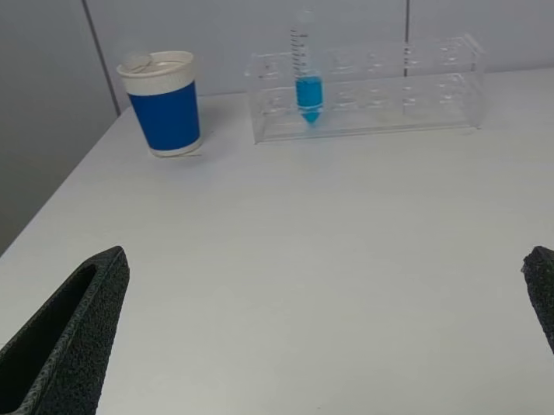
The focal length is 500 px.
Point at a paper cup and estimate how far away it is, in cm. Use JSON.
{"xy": [157, 74], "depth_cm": 49.0}
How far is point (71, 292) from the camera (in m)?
0.100
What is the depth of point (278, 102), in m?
0.555
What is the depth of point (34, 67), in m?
0.718
